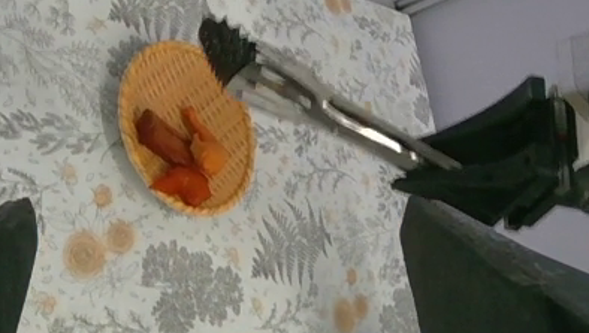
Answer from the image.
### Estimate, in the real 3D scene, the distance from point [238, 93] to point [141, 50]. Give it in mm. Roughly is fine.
250 mm.

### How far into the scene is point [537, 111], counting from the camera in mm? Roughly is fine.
451 mm.

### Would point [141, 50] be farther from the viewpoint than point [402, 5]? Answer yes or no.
No.

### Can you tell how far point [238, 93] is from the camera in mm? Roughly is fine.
414 mm.

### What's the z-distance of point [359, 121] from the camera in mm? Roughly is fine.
454 mm.

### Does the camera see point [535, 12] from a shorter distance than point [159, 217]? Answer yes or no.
No.

